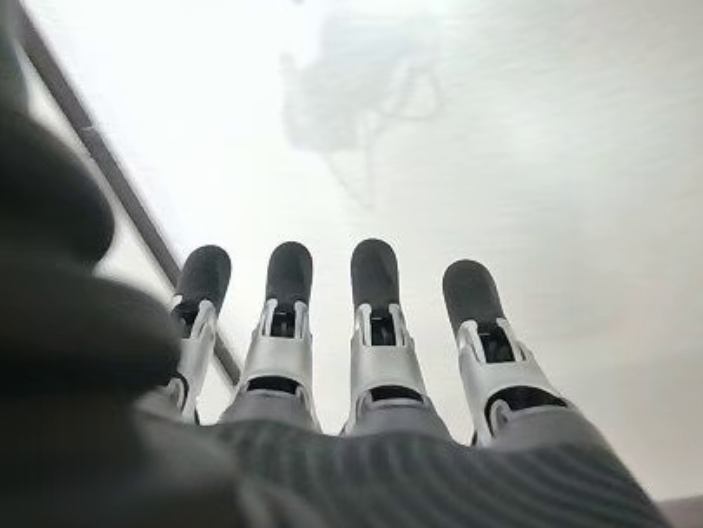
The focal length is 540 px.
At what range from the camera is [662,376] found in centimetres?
78.8

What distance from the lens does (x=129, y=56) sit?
551 millimetres

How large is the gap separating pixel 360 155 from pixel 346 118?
0.045 meters

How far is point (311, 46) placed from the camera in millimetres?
543

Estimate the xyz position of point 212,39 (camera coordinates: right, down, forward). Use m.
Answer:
(-0.143, -0.232, 0.540)

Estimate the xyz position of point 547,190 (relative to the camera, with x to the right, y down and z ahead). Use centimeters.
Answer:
(21.6, -8.5, 63.9)

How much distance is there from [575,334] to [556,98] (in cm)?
31.7

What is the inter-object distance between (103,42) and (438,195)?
0.401 metres

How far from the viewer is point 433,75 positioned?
22.13 inches

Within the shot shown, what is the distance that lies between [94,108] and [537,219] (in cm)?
52.1

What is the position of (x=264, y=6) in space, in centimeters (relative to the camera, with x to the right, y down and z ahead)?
(-8.6, -25.6, 52.2)

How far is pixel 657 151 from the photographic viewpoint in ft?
2.024

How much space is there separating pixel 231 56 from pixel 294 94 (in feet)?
0.248

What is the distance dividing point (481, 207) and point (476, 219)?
16 mm

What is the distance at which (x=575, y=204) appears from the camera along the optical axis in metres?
0.648

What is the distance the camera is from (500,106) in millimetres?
584

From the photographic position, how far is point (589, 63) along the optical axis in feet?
1.850

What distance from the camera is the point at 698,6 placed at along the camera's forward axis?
0.539m

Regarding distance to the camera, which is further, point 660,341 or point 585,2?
point 660,341
